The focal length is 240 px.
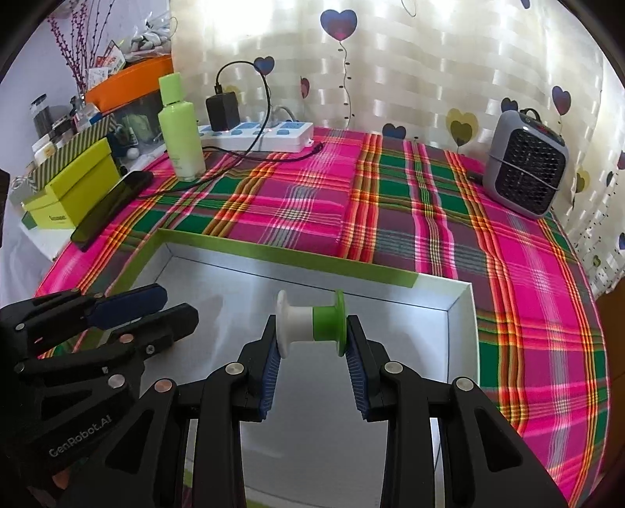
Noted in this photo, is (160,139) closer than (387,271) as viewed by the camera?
No

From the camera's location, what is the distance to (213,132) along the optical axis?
0.349m

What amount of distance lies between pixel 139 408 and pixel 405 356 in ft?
0.467

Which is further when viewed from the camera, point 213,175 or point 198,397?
point 213,175

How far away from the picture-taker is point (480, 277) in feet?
0.564

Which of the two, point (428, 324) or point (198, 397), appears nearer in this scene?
point (198, 397)

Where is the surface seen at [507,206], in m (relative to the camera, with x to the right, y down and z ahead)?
(0.262, -0.075, 0.235)

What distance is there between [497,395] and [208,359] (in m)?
0.198

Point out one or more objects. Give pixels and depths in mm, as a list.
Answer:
- tabletop (312,203): 235 mm
- spool (311,328): 102 mm
- black charger (222,110): 314 mm
- curtain (409,69): 285 mm
- box (465,312): 124 mm

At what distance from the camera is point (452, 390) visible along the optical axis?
0.206 feet

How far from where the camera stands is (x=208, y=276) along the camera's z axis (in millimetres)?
180

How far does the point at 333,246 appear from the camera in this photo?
0.199 metres

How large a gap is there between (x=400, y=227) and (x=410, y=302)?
0.278 feet

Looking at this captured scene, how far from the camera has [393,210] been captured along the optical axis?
0.229 metres

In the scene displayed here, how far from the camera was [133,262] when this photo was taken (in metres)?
0.151

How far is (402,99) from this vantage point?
330mm

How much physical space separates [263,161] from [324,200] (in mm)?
126

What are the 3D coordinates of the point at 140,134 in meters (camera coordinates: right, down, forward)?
(-0.373, -0.278, 0.372)
